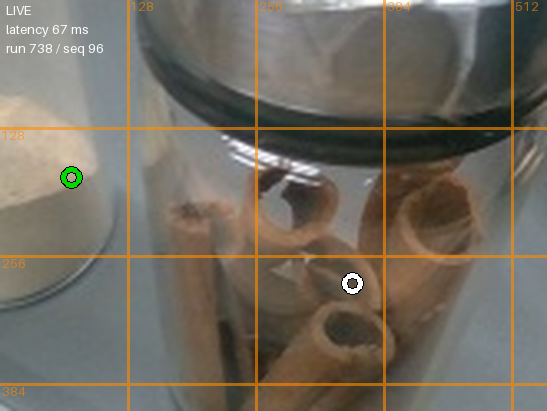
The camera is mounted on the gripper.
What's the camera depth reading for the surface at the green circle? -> 15.7 centimeters.
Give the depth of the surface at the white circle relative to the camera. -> 10.7 centimeters.
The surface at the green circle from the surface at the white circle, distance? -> 7.7 centimeters.
